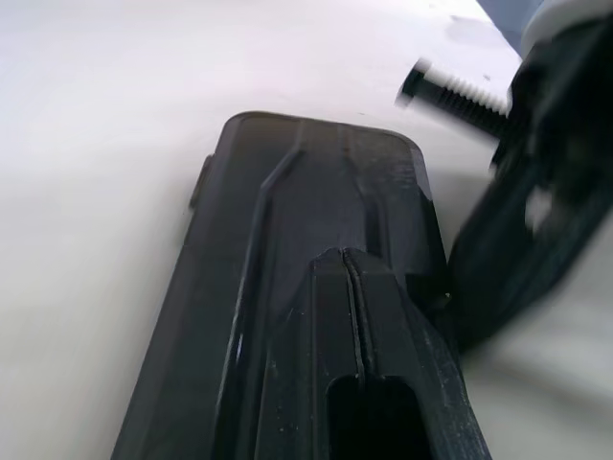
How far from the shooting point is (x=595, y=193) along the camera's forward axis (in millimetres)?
92

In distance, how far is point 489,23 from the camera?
1.064 feet

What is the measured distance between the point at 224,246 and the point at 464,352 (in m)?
0.075

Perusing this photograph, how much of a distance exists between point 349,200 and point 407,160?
0.122 feet

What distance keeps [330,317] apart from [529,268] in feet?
0.204

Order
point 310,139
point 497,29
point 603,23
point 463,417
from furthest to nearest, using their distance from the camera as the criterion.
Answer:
point 497,29 > point 310,139 > point 603,23 > point 463,417

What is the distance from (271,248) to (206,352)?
0.037 meters

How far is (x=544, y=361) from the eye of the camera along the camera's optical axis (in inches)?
4.64

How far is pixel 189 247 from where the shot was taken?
114 mm

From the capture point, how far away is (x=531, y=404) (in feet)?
0.357

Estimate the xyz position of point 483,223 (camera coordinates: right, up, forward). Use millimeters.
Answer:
(50, 3, 105)

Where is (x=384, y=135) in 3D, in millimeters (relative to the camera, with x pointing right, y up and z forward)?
(34, 43, 162)

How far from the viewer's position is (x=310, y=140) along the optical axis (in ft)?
0.505

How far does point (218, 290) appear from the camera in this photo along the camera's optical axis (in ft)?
0.339

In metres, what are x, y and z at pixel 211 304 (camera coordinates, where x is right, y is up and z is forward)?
(-0.025, -0.019, 0.100)

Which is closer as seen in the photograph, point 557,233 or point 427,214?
point 557,233

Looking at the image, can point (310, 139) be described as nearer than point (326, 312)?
No

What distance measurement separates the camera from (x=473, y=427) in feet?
0.175

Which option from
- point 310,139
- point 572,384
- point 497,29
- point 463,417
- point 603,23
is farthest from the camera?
point 497,29

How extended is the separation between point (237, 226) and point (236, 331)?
3.6cm

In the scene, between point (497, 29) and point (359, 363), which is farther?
point (497, 29)

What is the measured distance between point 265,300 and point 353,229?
0.041 meters

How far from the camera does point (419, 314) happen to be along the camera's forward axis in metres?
0.066
